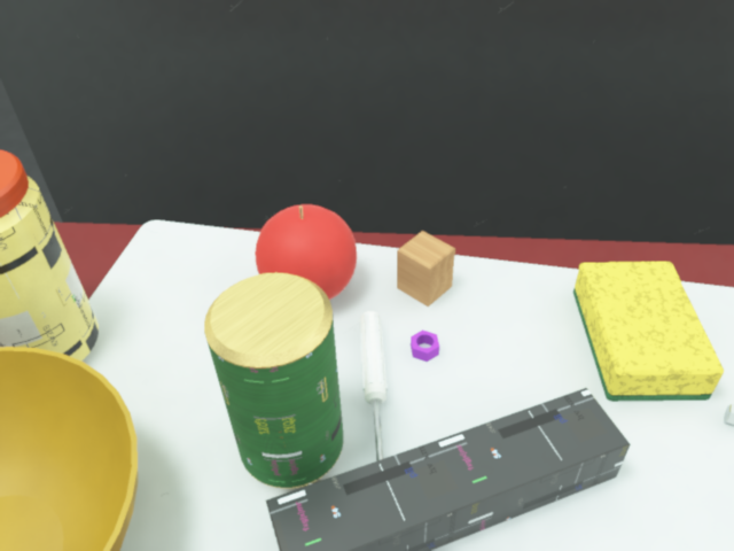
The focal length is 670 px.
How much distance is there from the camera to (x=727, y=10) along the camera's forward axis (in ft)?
2.473

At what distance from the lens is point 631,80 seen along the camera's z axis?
2.691ft

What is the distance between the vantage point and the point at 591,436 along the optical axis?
379 millimetres

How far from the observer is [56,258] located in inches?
16.81

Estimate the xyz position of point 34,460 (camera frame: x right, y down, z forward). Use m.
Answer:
(-0.203, 0.113, 0.407)

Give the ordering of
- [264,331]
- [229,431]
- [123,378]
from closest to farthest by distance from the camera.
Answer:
[264,331] → [229,431] → [123,378]

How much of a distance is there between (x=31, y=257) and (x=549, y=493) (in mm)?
337

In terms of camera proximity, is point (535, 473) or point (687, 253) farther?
point (687, 253)

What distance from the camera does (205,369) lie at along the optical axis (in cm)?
47.0

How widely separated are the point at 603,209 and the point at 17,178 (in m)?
0.786

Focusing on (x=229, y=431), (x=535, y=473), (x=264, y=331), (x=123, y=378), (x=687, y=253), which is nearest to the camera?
(x=264, y=331)

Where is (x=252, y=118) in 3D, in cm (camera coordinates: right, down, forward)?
(-15.5, -21.2, 90.2)

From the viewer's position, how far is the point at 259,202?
3.281 ft

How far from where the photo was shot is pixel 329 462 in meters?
0.399

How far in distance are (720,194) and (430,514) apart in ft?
2.527

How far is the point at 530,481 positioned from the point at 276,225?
24.3cm

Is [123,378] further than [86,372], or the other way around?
[123,378]

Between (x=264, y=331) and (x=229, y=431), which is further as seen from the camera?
(x=229, y=431)

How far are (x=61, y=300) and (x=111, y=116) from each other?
1.828 feet

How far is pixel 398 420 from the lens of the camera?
435mm

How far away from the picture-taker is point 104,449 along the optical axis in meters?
0.388

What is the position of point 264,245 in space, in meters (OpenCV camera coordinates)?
(-0.074, -0.022, 0.478)

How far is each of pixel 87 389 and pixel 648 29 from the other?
0.718m
